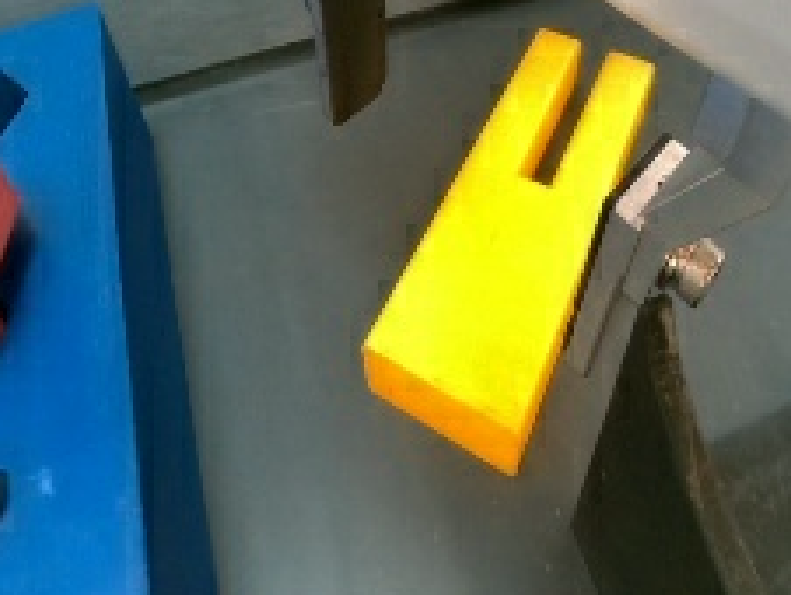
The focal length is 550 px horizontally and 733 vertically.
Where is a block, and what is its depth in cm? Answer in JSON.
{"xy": [470, 337], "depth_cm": 16.7}
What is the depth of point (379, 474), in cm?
16.9
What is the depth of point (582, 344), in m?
0.127
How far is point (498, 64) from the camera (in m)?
0.268
